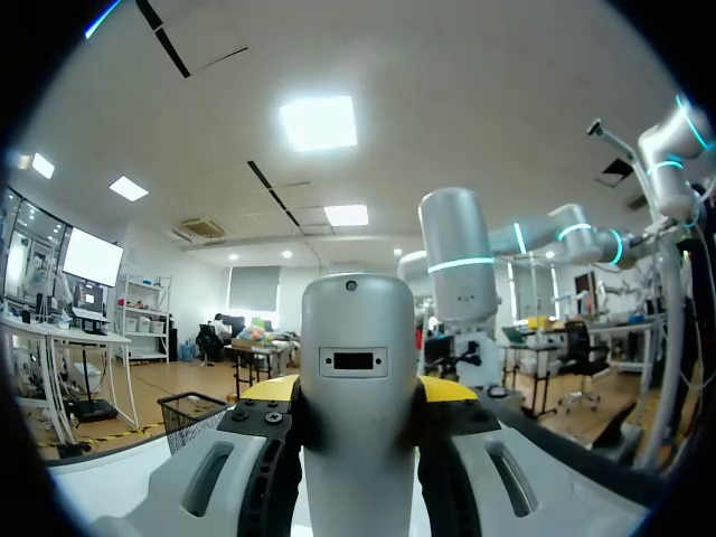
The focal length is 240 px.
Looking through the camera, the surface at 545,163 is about 1.9 meters away.
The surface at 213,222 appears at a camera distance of 3.4 meters.
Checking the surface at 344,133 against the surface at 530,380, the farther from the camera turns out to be the surface at 530,380.
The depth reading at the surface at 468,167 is 2.3 meters.
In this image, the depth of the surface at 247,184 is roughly 2.5 meters.
